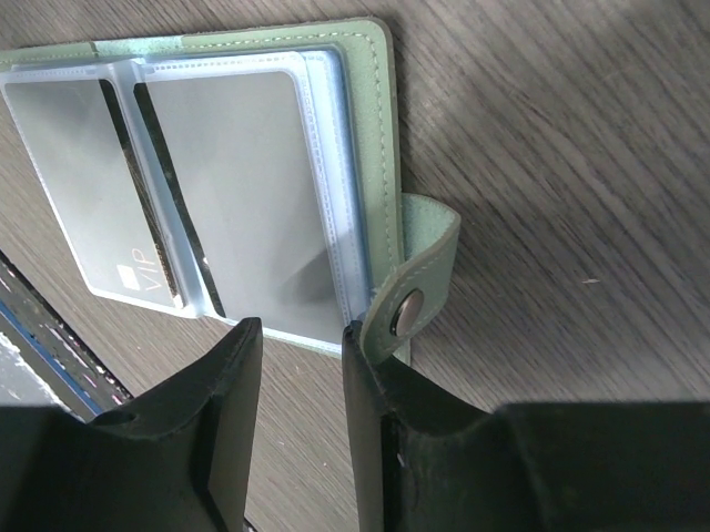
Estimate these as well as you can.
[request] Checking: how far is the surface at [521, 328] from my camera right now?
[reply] approximately 5.0 inches
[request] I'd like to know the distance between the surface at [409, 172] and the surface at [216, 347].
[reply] approximately 2.5 inches
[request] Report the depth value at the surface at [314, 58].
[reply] approximately 4.1 inches
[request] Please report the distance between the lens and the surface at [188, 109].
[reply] approximately 4.9 inches
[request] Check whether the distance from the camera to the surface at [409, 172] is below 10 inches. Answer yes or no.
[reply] yes
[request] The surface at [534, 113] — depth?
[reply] approximately 3.9 inches
